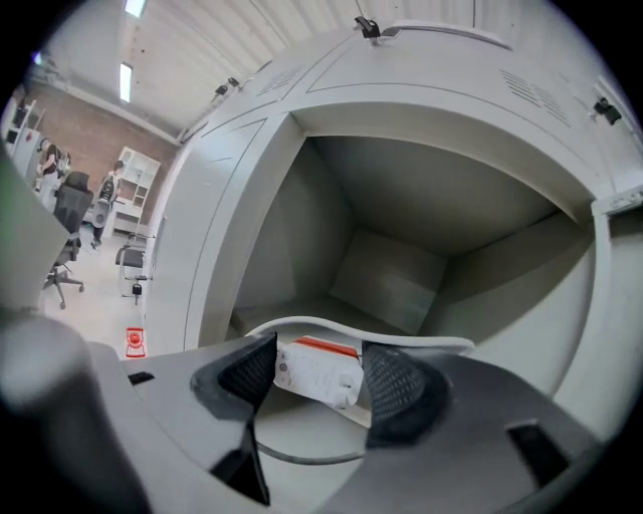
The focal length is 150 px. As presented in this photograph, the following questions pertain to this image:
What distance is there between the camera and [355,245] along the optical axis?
0.47 metres

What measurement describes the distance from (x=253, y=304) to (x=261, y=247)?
0.280 feet

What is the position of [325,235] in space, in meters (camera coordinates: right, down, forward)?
(0.007, -0.048, 0.303)

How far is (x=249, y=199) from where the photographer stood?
0.10 m

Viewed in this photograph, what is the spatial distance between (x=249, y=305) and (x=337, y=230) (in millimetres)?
239

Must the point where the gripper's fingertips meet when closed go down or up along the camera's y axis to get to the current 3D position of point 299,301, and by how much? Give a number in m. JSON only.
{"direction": "down", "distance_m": 0.038}

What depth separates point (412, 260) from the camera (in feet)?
1.29

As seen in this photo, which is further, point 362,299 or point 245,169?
point 362,299

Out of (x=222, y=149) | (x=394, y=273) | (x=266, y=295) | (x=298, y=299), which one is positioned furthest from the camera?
(x=394, y=273)

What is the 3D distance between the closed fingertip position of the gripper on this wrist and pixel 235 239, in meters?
0.09

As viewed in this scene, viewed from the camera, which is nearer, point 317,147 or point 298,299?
point 317,147

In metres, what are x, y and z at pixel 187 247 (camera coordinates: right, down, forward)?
(-0.142, -0.012, 0.130)

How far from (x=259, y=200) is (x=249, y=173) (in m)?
0.02

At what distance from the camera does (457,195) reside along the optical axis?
11.8 cm

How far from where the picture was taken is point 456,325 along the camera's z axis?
202 mm

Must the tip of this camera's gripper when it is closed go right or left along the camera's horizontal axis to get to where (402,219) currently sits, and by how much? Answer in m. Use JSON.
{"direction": "right", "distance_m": 0.157}

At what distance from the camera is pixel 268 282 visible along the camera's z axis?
21.1cm

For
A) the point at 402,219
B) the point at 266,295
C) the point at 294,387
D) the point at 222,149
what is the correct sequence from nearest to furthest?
the point at 294,387 < the point at 222,149 < the point at 266,295 < the point at 402,219

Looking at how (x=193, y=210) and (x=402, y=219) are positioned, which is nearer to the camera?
(x=193, y=210)

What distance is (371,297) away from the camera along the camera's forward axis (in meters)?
0.43

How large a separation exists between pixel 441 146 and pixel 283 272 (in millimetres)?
233

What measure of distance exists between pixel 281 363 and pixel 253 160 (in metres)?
0.15

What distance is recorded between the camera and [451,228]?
192 mm

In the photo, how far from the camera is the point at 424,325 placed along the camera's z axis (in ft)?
1.12

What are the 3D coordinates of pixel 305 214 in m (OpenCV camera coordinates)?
(-0.024, -0.068, 0.225)

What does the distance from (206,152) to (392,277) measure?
1.616 ft

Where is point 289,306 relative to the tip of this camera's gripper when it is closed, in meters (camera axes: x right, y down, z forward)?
(-0.052, 0.035, 0.165)
